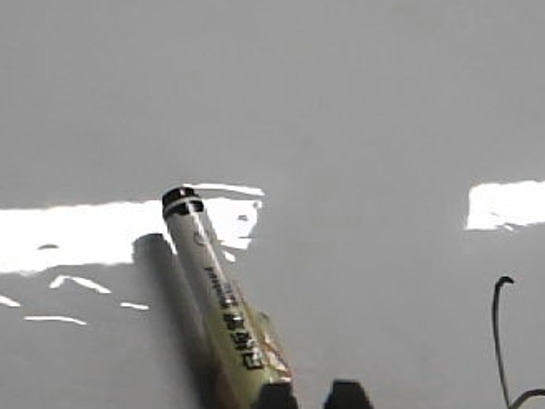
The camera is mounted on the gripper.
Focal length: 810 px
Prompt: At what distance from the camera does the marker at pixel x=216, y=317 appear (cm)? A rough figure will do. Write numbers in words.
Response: twenty-seven centimetres

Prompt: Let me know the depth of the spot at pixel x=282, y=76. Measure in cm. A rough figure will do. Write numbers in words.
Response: thirty-seven centimetres

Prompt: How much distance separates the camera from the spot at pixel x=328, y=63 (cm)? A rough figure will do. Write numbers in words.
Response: thirty-nine centimetres

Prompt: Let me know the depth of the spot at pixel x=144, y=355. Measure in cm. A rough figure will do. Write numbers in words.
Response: twenty-eight centimetres

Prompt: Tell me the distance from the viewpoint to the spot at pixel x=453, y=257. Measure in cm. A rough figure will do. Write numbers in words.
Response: thirty-six centimetres

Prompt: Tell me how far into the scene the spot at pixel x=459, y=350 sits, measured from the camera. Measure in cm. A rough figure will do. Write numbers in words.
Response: thirty-three centimetres

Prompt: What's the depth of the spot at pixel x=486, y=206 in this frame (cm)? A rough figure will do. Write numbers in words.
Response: thirty-eight centimetres

